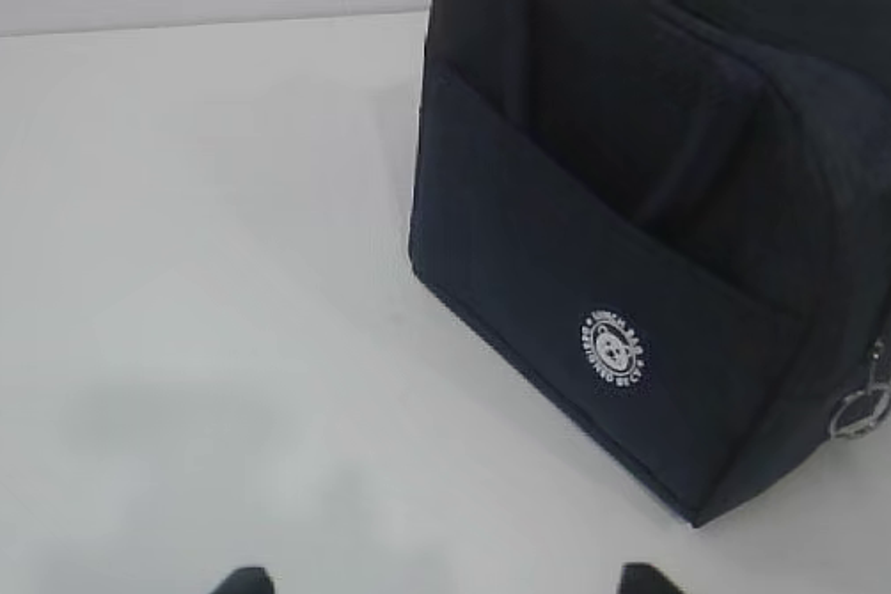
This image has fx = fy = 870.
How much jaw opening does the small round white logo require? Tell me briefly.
I'd say 3.4 cm.
